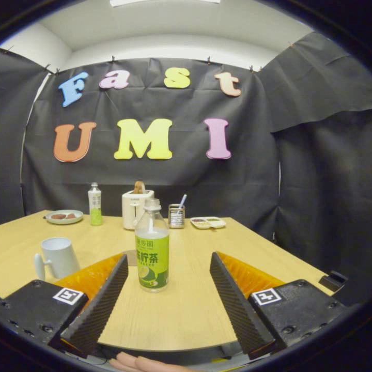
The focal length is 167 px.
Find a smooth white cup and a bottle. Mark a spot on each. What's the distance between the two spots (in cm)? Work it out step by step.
Smooth white cup: pixel (60, 257), depth ≈ 25.2 cm
Bottle: pixel (152, 247), depth ≈ 26.2 cm
Offset in the image plane ≈ 19.9 cm
Depth offset = 26.2 - 25.2 = 1.0 cm
Distance = sqrt(offset in the image plane^2 + depth offset^2) = sqrt(19.9^2 + 1.0^2) = 19.9 cm
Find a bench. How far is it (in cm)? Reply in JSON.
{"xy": [188, 304], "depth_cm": 23.0}
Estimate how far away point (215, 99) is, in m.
0.95
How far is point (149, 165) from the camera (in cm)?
94.5
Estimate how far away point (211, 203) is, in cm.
97.4
